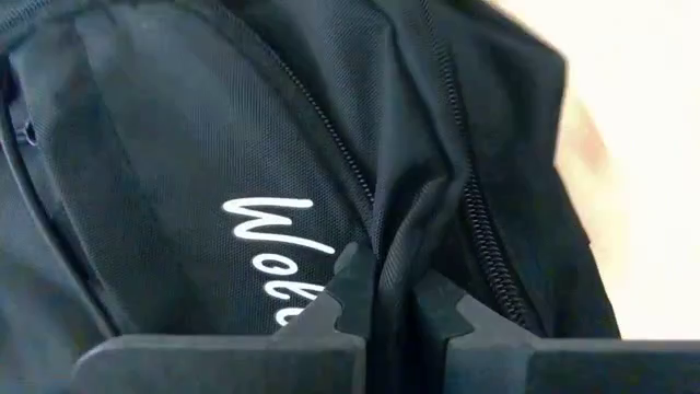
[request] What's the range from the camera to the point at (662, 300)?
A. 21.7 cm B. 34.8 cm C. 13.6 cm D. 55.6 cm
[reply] C. 13.6 cm
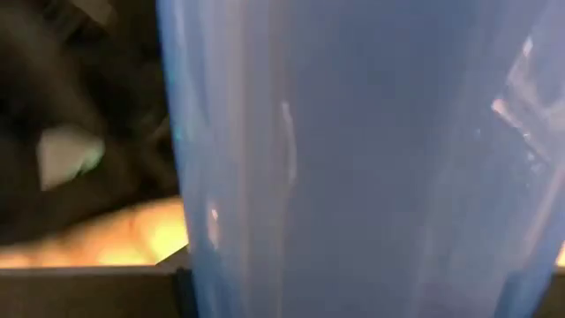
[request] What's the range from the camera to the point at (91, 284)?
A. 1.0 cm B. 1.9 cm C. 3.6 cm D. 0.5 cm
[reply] C. 3.6 cm
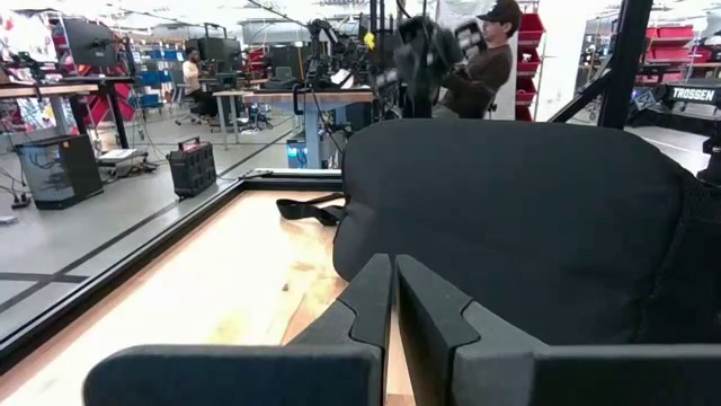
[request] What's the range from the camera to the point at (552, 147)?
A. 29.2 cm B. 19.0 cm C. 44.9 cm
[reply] A. 29.2 cm
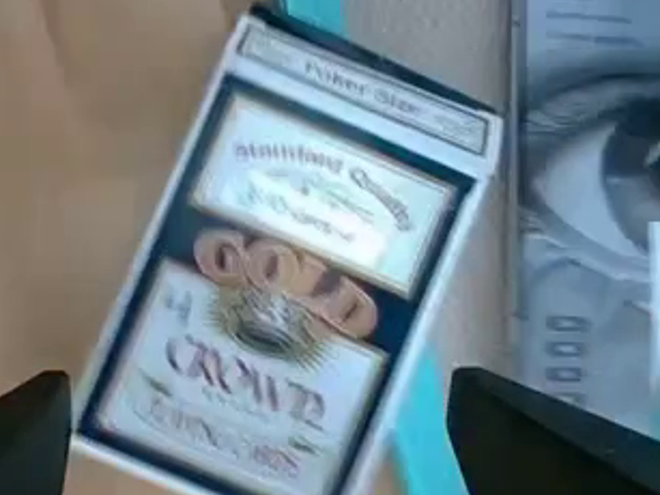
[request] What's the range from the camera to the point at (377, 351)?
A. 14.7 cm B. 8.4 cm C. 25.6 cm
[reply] A. 14.7 cm
